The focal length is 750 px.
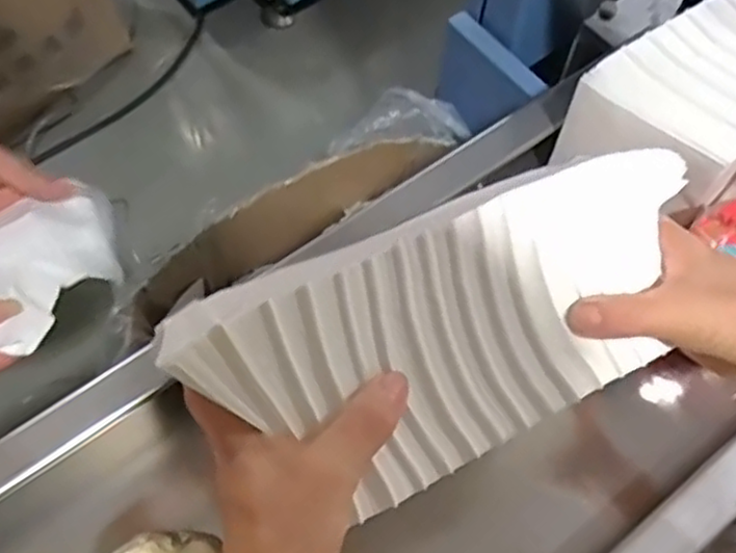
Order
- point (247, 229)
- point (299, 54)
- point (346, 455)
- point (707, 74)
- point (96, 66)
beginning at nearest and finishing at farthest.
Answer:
point (346, 455) < point (707, 74) < point (247, 229) < point (96, 66) < point (299, 54)

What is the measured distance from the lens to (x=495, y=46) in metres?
0.802

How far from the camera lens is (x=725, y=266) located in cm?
38.4

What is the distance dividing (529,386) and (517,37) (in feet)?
1.806

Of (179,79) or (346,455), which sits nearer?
(346,455)

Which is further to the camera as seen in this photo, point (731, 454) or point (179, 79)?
point (179, 79)

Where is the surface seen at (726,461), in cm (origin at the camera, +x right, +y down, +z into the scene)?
(21.7, 11.2, 45.3)

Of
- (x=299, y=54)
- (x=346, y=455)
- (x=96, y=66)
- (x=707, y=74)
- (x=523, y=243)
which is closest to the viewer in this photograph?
(x=346, y=455)

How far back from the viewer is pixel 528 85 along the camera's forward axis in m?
0.793

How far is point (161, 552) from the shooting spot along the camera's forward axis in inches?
15.25

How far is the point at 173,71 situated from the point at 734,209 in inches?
62.52

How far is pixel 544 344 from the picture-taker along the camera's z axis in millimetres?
374

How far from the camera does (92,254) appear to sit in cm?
56.2

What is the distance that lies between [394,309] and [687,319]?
0.489 ft

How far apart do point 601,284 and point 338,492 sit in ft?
0.563

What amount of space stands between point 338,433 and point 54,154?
1.453 m

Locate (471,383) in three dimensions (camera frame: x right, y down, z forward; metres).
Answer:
(0.050, 0.052, 0.364)

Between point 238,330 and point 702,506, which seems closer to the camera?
point 238,330

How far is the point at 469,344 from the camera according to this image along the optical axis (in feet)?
1.196

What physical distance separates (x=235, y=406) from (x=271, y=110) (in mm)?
1502

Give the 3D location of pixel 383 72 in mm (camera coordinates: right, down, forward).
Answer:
(37, -503, 1845)

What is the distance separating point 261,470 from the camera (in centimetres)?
33.7

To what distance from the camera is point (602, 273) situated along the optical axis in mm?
386
